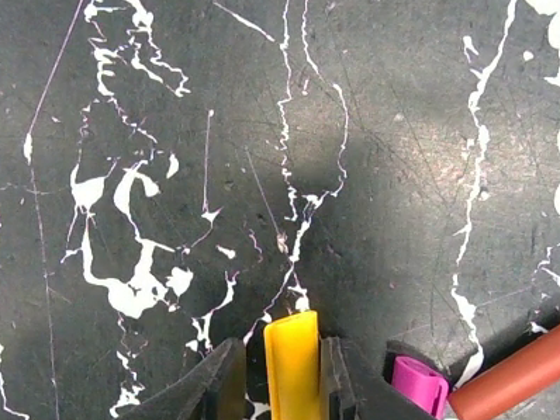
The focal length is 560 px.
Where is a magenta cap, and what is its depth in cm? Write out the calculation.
Location: (418, 382)
Endpoints: (394, 367), (445, 400)
Size in pixels = √((445 − 394)² + (400 − 367)²) = 61 px
Actual size ≈ 1.6 cm
Distance from the camera = focal length × actual size / size in pixels = 560 × 1.6 / 61 = 14.7 cm
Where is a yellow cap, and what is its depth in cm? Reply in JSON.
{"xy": [290, 337], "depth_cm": 14.5}
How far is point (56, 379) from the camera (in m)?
0.16
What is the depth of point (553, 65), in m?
0.14
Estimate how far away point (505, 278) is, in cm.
14.6
